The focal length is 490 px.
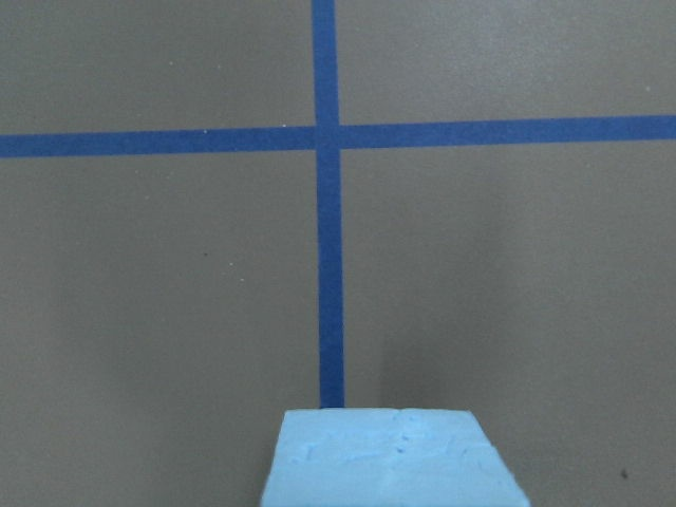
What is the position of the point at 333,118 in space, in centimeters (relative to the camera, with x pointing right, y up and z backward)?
(-0.2, 5.4, -19.6)

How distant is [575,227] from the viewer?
0.189 metres

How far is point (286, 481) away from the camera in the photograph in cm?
11.8

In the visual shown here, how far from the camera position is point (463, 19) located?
0.644ft

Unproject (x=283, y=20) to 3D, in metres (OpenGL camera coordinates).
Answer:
(-0.022, 0.095, -0.200)

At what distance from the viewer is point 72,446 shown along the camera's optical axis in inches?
7.56

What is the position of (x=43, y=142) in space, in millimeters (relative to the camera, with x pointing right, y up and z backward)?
(-122, 45, -201)

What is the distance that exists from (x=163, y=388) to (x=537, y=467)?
147 millimetres

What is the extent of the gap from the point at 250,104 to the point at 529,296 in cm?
13.4

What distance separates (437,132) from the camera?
19.4 cm

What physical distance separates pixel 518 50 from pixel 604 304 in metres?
0.106

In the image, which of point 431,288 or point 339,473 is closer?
point 339,473

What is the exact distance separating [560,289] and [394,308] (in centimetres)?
6.4

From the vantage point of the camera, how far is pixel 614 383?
18.4 cm

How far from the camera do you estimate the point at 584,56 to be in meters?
0.193

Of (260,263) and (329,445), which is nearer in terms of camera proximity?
(329,445)

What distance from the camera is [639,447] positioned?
0.182 meters

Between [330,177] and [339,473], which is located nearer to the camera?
[339,473]

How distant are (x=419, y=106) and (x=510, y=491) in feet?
0.461

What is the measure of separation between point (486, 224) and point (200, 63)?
133 millimetres

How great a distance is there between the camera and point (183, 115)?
19.9 cm
